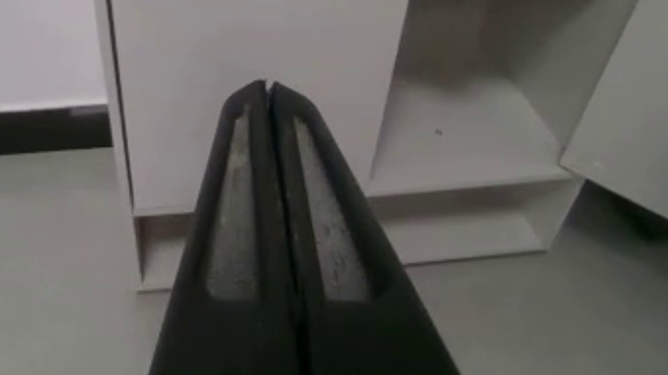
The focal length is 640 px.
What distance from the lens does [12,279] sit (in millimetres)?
782

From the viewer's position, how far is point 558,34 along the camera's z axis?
0.838 m

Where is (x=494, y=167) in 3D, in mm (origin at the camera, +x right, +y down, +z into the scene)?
(189, -26, 832)

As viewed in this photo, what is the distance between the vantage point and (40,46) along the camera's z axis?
82.4cm

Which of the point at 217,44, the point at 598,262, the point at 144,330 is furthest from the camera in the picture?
the point at 598,262

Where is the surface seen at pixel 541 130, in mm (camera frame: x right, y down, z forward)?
(260, -76, 887)

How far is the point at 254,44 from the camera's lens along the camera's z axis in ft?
1.862

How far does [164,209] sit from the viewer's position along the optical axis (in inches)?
26.52

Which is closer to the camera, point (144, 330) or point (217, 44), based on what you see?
point (217, 44)

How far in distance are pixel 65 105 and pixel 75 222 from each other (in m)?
0.179

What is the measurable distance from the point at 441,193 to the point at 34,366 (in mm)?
578

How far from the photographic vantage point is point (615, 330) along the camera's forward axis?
884 millimetres

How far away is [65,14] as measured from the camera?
2.639 ft

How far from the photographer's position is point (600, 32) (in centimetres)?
76.9

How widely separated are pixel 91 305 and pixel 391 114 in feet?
1.493

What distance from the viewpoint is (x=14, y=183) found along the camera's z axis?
0.875 meters

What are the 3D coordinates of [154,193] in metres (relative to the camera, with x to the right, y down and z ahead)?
(-0.189, 0.007, 0.656)

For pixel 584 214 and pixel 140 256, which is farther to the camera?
pixel 584 214

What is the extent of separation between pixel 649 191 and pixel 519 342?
23.0 centimetres

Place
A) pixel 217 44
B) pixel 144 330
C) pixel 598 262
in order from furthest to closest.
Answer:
pixel 598 262
pixel 144 330
pixel 217 44

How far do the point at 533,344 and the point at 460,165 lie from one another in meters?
0.232
